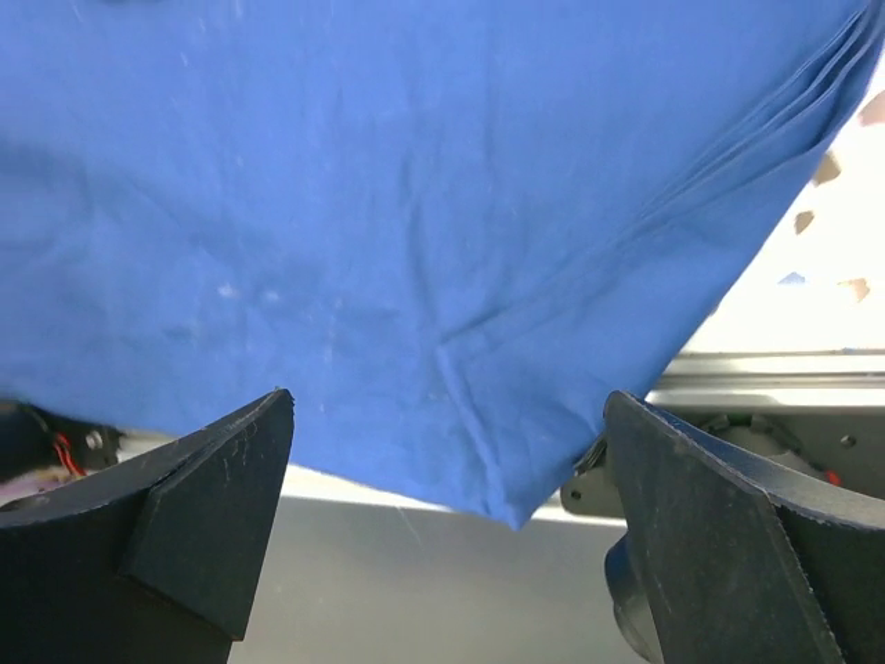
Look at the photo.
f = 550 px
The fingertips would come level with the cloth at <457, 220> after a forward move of 18.4 cm.
